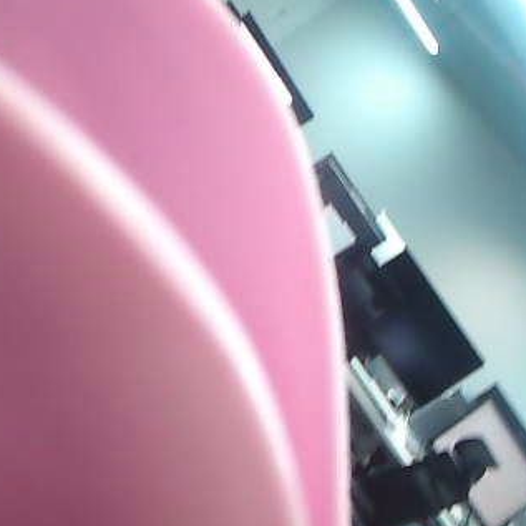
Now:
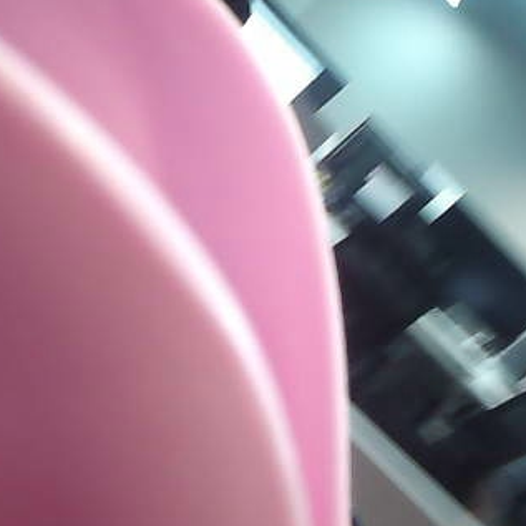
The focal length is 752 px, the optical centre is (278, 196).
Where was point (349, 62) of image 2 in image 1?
[317, 97]
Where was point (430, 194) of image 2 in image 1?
[377, 239]
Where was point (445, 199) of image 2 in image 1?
[392, 247]
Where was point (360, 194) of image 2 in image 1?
hidden
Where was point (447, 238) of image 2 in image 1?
[389, 281]
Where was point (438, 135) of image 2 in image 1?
[394, 180]
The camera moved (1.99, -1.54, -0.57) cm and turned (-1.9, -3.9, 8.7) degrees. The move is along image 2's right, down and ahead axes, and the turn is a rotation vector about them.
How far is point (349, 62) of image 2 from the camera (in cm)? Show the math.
Same point in image 1: (317, 97)
Lens distortion: small
Corrected for the turn = (317, 97) rotated by (1.9, 3.9, -8.7) degrees = (351, 62)
Shift in x = 351 - 349 = 2 px, too small to triangulate
Depth by eye ≈ 543.8 cm
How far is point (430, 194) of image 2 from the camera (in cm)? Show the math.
Same point in image 1: (377, 239)
Lens distortion: small
Corrected for the turn = (377, 239) rotated by (1.9, 3.9, -8.7) degrees = (433, 195)
Shift in x = 433 - 430 = 3 px, too small to triangulate
Depth by eye ≈ 362.4 cm
